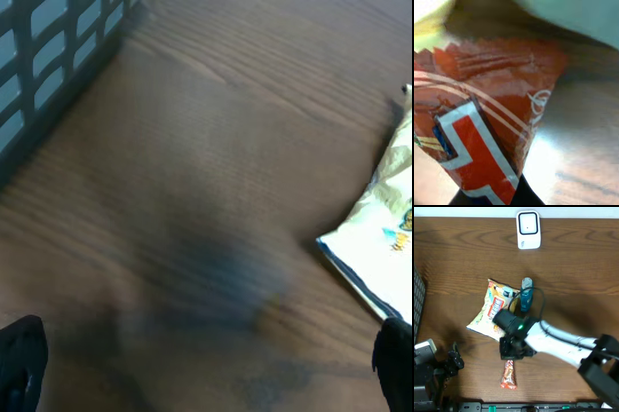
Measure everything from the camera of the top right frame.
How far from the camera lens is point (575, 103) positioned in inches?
3.27

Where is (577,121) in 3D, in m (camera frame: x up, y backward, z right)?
(-0.008, -0.087, 0.027)

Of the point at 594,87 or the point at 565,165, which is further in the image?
the point at 565,165

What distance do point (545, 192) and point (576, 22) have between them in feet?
0.335

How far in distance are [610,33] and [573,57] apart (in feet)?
0.044

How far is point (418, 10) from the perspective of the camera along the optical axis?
0.236ft

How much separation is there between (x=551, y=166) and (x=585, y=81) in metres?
0.054

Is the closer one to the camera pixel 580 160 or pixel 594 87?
pixel 594 87

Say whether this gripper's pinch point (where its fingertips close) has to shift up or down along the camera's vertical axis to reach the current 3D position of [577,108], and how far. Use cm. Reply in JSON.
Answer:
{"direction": "up", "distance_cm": 3.2}

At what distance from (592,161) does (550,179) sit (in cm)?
2.8

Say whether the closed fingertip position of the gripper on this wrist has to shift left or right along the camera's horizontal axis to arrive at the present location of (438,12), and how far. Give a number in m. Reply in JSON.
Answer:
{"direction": "left", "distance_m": 0.017}

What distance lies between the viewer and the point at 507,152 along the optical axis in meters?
0.065

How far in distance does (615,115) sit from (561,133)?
0.024 m

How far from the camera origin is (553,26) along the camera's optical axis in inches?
2.67

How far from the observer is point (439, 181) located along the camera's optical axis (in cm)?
14.8

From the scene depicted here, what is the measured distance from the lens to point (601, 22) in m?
0.065

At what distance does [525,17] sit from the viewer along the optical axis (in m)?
0.068

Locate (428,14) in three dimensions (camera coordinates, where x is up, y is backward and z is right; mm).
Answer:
(37, -72, -37)

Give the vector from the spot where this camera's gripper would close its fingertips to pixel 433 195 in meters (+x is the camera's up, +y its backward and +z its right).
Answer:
(-0.055, -0.074, -0.066)

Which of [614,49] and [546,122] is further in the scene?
[546,122]

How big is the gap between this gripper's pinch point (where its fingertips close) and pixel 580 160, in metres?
0.047

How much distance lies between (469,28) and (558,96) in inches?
1.85

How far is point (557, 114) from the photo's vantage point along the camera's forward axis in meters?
0.088

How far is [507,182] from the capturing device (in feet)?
0.209

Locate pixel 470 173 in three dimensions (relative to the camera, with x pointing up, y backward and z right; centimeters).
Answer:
(-2.4, -6.1, -1.6)
